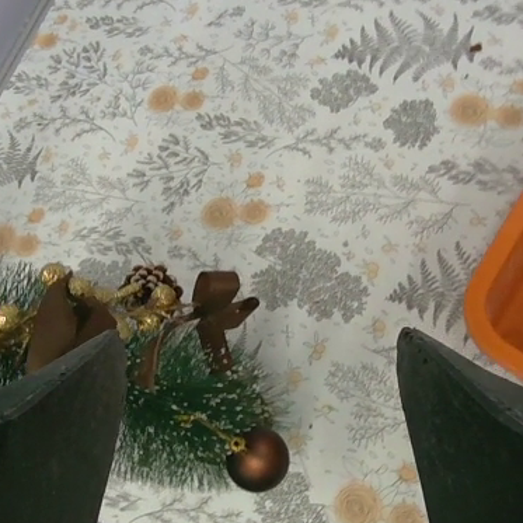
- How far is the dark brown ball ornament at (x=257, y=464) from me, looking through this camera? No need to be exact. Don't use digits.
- thirty-nine centimetres
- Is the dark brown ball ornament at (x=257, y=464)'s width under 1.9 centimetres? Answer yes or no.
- no
